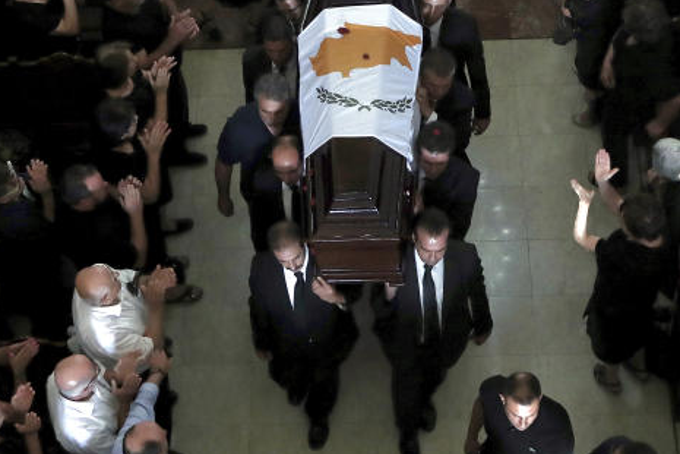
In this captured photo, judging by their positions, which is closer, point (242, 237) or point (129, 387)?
point (129, 387)

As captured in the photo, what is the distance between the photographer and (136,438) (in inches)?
203

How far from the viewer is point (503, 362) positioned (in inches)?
276

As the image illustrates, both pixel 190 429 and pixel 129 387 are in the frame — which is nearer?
pixel 129 387

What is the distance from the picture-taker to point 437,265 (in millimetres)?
5812

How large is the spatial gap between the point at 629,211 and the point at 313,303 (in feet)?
4.75

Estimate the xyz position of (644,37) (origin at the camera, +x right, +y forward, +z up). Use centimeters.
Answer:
(148, 643, 92)

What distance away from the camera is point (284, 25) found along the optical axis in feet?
21.6

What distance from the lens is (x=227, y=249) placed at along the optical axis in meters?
7.45

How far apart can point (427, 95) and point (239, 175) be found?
169 centimetres

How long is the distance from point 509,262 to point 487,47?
1.54m

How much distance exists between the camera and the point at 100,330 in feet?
19.0

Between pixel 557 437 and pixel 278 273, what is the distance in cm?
141

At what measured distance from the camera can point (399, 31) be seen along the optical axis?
259 inches

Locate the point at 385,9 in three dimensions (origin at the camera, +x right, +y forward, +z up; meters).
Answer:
(0.23, 6.61, 1.09)

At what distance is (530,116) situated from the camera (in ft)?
25.8

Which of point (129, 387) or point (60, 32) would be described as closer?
point (129, 387)

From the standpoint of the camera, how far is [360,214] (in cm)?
609

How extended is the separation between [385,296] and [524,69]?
2.28 m

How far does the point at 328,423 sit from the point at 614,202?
186 centimetres

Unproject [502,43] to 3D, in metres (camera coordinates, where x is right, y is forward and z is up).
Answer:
(1.01, 8.18, 1.14)
